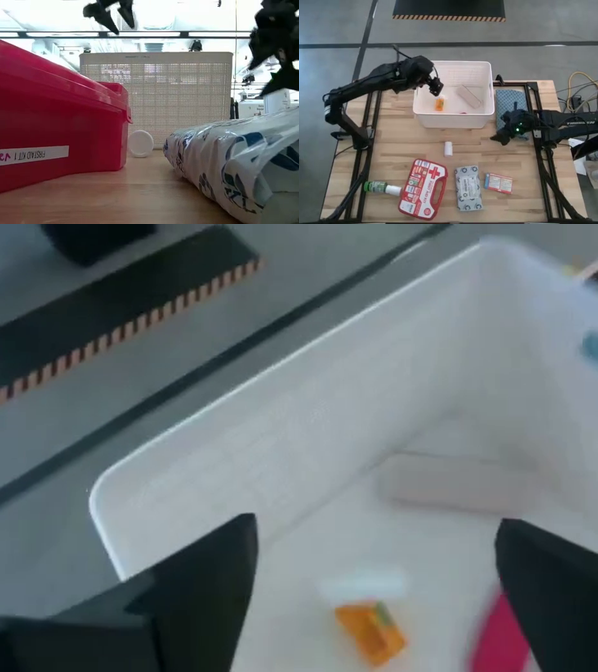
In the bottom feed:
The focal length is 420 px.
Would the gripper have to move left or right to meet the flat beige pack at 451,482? right
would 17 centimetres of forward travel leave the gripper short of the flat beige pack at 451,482 yes
